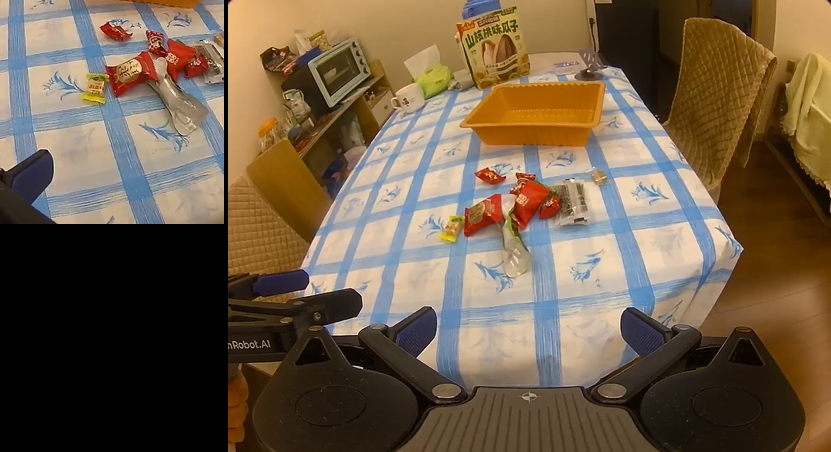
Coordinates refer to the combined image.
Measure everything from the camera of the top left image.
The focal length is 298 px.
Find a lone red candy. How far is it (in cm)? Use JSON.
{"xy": [115, 30], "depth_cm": 47.2}
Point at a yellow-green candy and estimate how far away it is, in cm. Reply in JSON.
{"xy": [95, 87], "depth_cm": 39.9}
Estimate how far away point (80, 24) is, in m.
0.502
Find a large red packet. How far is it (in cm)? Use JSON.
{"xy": [130, 78], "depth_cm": 40.1}
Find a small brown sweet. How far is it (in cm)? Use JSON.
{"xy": [222, 39], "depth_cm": 51.1}
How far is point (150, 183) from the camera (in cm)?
32.9
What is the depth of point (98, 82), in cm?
40.3
